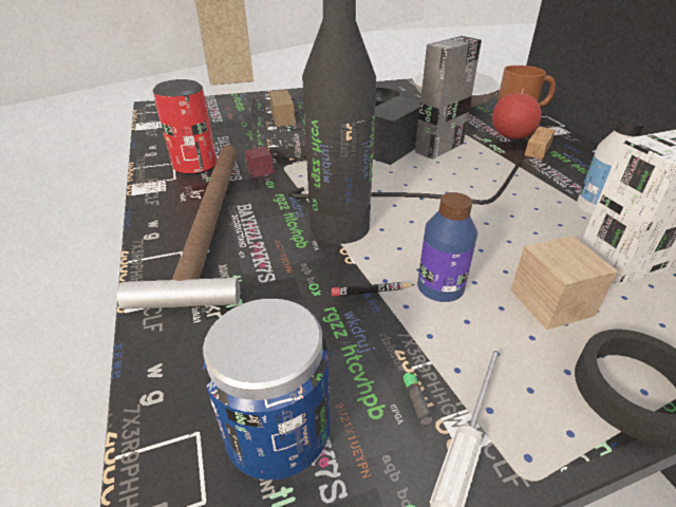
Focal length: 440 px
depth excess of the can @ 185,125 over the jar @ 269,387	0.38 m
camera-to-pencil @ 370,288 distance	0.46 m
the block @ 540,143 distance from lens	0.71 m
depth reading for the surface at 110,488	0.31 m
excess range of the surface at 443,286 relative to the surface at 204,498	0.13 m
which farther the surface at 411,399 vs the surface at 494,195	the surface at 494,195
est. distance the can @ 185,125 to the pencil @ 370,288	0.37 m
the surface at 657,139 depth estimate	0.42 m
